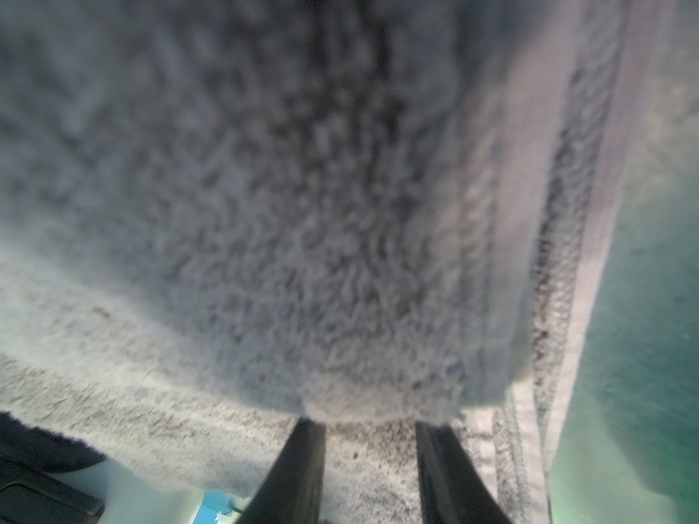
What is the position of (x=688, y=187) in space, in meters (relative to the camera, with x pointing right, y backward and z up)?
(0.057, -0.046, 0.012)

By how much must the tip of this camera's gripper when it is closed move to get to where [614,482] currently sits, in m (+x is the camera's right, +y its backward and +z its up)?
(0.096, -0.013, -0.031)

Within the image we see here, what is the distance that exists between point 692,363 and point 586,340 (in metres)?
0.022

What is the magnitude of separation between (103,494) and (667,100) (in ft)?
0.923

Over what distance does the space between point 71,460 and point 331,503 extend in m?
0.153

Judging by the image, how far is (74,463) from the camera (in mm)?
182

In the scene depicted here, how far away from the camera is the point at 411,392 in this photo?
0.079 metres

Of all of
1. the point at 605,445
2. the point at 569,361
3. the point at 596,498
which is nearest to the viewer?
the point at 569,361

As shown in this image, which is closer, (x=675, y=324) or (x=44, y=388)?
(x=675, y=324)

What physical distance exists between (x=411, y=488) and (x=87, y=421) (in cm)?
14.0

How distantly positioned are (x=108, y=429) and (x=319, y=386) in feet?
0.384

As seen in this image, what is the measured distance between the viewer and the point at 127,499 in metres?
0.191

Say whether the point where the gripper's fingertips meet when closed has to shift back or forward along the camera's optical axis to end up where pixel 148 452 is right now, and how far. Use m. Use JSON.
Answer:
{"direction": "forward", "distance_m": 0.052}

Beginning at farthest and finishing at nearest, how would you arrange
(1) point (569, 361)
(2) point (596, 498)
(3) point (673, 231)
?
(2) point (596, 498) → (1) point (569, 361) → (3) point (673, 231)

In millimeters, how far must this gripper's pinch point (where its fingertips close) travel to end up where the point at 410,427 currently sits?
22

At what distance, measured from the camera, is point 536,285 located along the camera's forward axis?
0.214 feet

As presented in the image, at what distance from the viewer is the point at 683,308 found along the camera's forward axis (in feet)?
0.191

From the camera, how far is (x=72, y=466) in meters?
0.181

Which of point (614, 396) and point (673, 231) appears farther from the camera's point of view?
point (614, 396)

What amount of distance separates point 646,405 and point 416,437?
6.4cm

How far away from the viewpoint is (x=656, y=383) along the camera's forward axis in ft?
0.240

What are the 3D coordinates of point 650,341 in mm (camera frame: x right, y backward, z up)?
(70, -66, -17)

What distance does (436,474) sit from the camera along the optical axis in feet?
0.228

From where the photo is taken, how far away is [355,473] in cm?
12.8

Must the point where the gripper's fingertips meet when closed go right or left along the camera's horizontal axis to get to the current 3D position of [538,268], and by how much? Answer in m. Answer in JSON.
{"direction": "right", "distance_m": 0.038}

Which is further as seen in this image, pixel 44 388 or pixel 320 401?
pixel 44 388

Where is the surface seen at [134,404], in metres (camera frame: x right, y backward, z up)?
(-0.085, -0.123, -0.052)
